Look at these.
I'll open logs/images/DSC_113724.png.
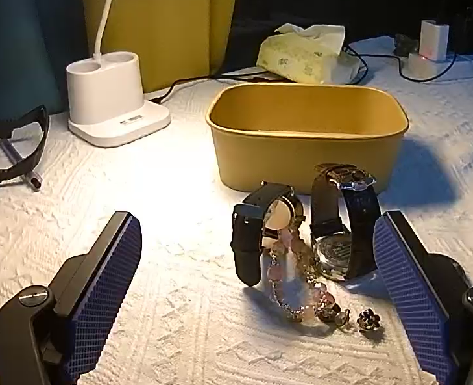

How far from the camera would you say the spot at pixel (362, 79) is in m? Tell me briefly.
The depth is 0.540m.
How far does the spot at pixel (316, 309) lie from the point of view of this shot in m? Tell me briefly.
I'd say 0.214m.
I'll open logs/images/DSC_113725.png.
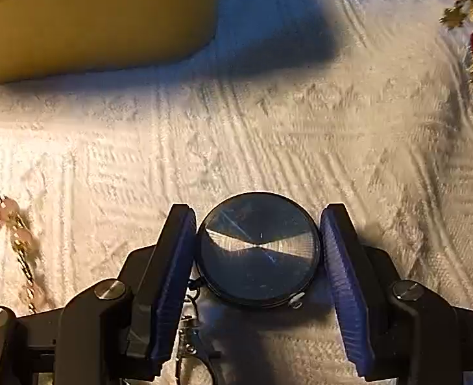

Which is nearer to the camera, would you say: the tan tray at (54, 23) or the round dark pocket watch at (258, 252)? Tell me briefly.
The round dark pocket watch is nearer.
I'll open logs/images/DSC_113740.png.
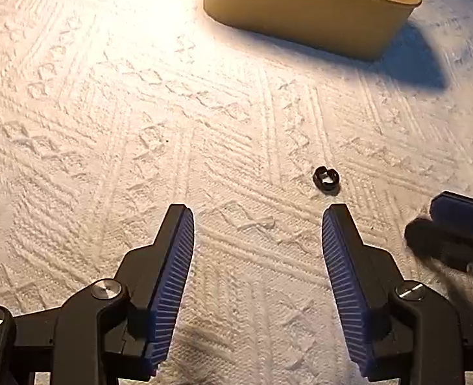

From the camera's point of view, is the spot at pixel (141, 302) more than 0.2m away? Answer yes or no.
no
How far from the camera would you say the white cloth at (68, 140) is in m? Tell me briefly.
The camera is 0.173m from the white cloth at (68, 140).
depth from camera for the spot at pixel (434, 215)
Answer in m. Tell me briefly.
Somewhere near 0.173m.
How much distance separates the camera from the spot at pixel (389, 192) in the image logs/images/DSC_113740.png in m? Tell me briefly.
Approximately 0.201m.
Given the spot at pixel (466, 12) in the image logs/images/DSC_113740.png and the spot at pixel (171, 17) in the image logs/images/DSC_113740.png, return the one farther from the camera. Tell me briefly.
The spot at pixel (466, 12) in the image logs/images/DSC_113740.png.
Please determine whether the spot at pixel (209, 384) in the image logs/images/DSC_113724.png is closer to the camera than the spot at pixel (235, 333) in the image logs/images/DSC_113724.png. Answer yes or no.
yes
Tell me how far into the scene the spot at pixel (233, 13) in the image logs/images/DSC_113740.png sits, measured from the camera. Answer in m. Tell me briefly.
It's roughly 0.254m from the lens.
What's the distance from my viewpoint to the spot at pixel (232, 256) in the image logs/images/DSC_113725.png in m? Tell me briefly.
Somewhere near 0.120m.
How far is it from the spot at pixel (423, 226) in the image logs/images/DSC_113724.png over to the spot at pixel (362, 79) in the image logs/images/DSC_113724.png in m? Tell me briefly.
approx 0.328m
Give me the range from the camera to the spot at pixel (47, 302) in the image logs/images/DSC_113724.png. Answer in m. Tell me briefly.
Somewhere near 0.077m.
